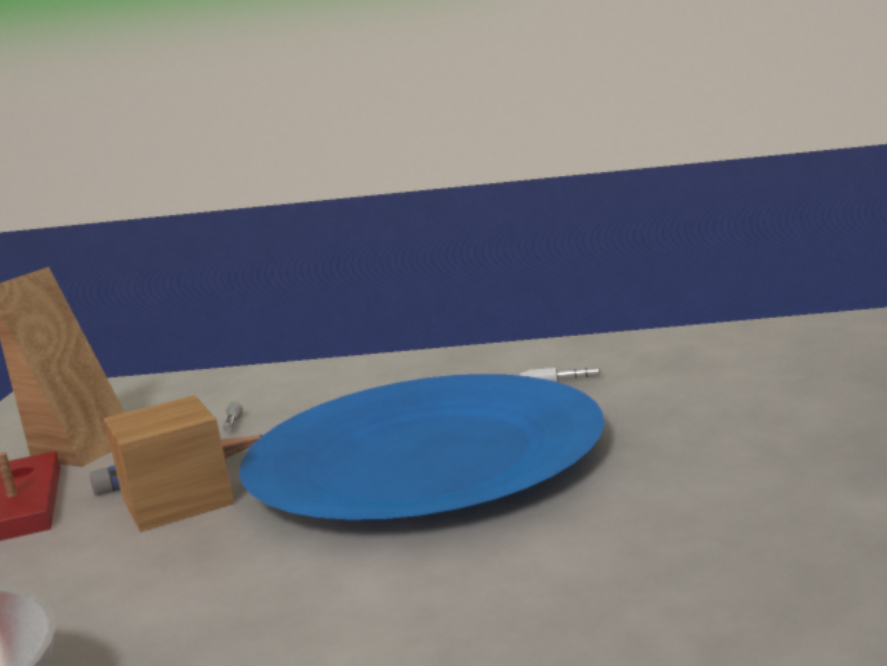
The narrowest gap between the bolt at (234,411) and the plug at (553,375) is 190 mm.
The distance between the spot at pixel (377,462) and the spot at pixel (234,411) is 153 mm.
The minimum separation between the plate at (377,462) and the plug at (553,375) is 20 mm.
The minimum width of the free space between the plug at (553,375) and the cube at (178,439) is 212 mm.
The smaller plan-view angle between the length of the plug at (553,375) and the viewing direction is 80 degrees.
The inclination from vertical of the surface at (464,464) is 90 degrees.
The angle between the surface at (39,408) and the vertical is 0 degrees.
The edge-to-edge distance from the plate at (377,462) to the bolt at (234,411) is 50 mm.
